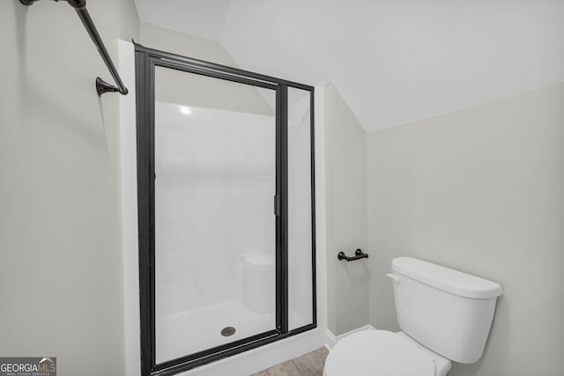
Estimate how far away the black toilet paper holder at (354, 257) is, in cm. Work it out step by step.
Endpoints: (337, 258), (367, 253)
Physical span ≈ 20.9 cm
Span in the image = √((367 - 337)² + (258 - 253)²) = 30 px
Focal length ≈ 230 px
Depth = focal length × physical span / span in the image = 230 × 20.9 / 30 = 160.2 cm
